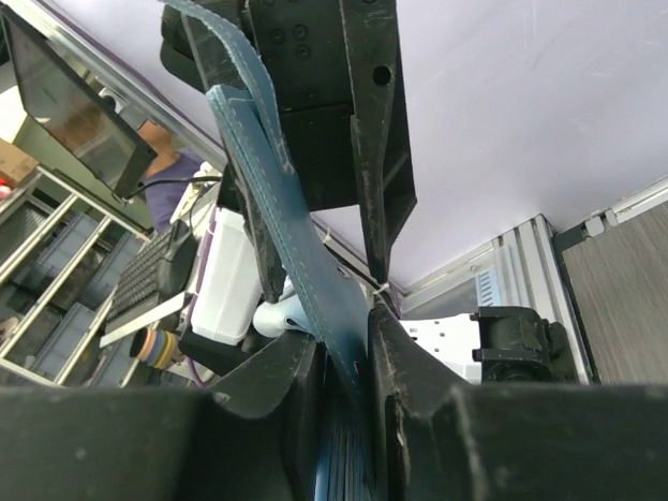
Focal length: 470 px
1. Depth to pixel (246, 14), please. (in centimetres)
18.6 cm
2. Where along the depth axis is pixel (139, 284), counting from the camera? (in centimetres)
77.0 cm
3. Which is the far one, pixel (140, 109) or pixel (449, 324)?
pixel (140, 109)
